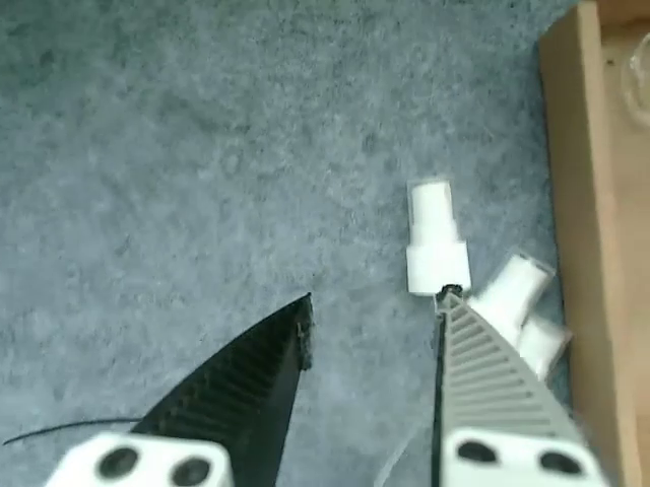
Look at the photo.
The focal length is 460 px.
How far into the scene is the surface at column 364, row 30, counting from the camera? 17.5 centimetres
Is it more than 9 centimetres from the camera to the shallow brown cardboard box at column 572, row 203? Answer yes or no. Yes
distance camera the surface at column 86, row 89 19.1 centimetres
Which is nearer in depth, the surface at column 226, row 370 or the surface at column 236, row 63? The surface at column 226, row 370
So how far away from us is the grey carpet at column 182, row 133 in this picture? 18.9 centimetres
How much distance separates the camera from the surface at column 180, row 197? 19.4 centimetres
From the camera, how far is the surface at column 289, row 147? 18.5 centimetres
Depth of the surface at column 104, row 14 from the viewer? 18.5 centimetres
